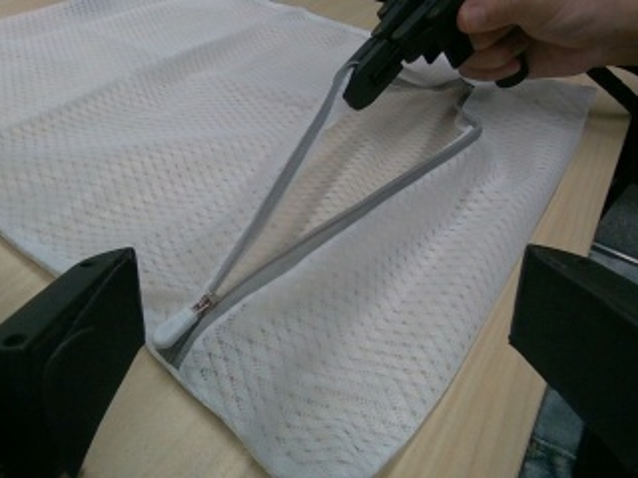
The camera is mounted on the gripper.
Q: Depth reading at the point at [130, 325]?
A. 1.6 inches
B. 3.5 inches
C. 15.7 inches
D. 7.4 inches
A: B
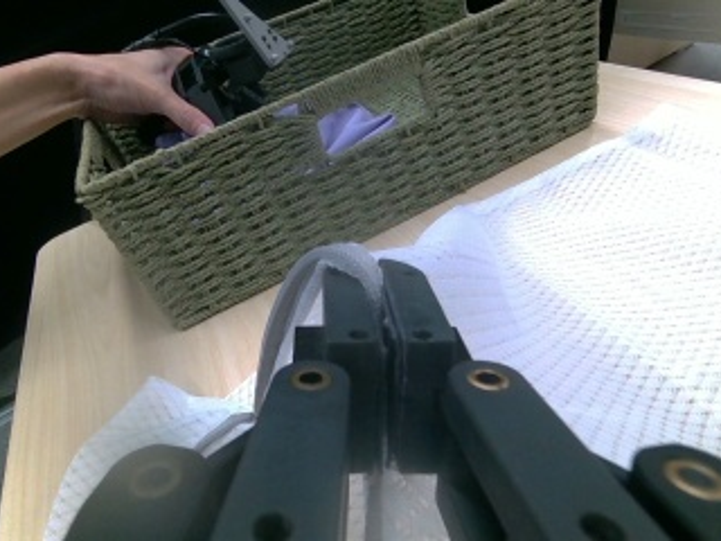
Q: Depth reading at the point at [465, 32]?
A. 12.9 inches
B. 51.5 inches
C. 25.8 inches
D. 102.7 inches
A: A
